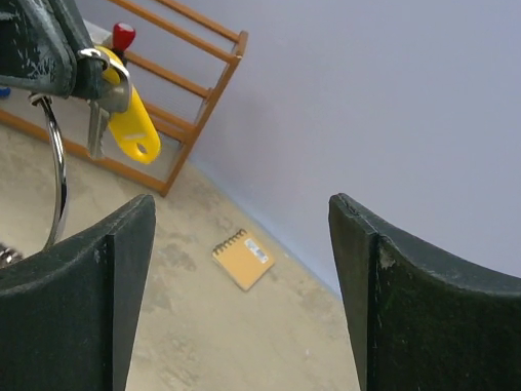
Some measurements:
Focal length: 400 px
the yellow tag lateral side vs the fingertips ... left
sensor-to-yellow tag distance ... 16 centimetres
